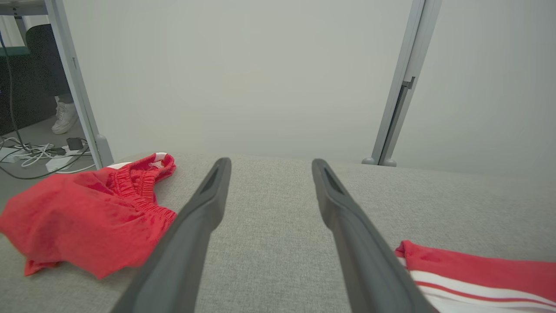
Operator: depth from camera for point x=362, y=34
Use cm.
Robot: About 55.9 centimetres
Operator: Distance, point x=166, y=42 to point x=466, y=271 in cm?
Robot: About 79.0 centimetres
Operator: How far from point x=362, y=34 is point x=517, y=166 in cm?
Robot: About 68.4 centimetres
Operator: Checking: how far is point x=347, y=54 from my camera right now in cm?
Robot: About 58.5 centimetres
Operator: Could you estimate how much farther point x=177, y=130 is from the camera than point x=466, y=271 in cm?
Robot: About 54.0 centimetres
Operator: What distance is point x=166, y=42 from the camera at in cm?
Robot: About 61.6 centimetres
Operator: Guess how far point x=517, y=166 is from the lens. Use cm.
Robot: About 67.0 centimetres
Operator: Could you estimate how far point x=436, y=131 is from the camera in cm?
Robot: About 65.4 centimetres
